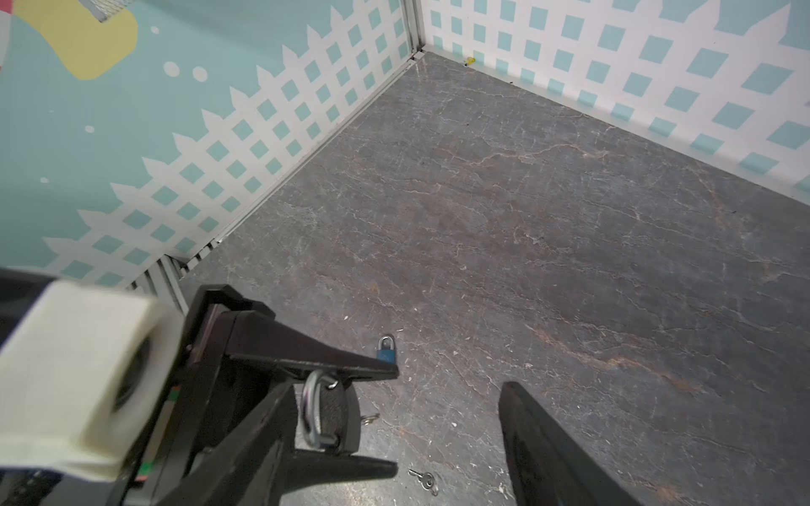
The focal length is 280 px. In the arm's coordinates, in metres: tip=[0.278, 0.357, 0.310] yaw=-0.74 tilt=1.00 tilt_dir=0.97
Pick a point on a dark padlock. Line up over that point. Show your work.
Dark padlock: at (337, 412)
Going straight down, the gripper lands at: (448, 410)
Error right in the picture ≈ -0.034 m
Error up in the picture ≈ -0.001 m
Picture right, in the arm's axes = (cos(yaw), sin(yaw)) = (cos(-0.74), sin(-0.74)) = (0.738, -0.674)
Picture up, in the arm's axes = (-sin(yaw), cos(yaw)) = (0.674, 0.738)
Move = error right * picture right + error up * picture up = -0.034 * (0.738, -0.674) + (-0.001) * (0.674, 0.738) = (-0.026, 0.022) m
Target = tip + move = (0.278, 0.357) + (-0.026, 0.022) = (0.252, 0.379) m
Length of the move = sqrt((-0.026)^2 + 0.022^2) = 0.034 m
Lined up before the move (within 0.02 m)? 0.034 >= 0.02, so no
